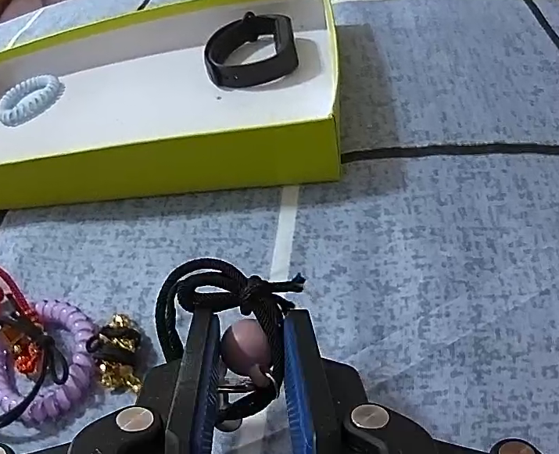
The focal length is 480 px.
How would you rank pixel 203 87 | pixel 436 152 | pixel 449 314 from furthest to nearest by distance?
pixel 203 87 > pixel 436 152 > pixel 449 314

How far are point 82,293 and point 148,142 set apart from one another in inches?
2.67

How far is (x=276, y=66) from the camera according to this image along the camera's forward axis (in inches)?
9.76

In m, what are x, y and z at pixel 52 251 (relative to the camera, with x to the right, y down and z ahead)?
(-0.103, 0.012, 0.202)

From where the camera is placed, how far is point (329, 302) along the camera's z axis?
16.4 centimetres

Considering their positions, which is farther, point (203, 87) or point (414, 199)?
point (203, 87)

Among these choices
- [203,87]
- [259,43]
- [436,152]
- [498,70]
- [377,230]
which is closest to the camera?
[377,230]

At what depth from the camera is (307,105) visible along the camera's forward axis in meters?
0.236

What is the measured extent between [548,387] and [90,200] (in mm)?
206

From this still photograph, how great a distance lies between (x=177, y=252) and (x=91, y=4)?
354mm

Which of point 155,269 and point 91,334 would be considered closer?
point 91,334

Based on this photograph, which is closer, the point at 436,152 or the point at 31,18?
the point at 436,152

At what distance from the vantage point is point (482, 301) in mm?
152

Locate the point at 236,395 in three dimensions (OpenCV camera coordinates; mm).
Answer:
(-11, 44, 120)

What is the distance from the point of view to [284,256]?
18.1 centimetres

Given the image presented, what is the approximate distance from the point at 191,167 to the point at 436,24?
185mm

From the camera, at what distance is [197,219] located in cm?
20.0

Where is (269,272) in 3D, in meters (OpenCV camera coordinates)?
(-0.004, 0.017, 0.177)

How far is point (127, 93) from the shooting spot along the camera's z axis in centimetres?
28.0

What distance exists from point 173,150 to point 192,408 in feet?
0.426

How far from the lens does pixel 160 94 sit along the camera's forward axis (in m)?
0.270

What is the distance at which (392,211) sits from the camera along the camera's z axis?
184mm

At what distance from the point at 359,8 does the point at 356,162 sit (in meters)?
0.156
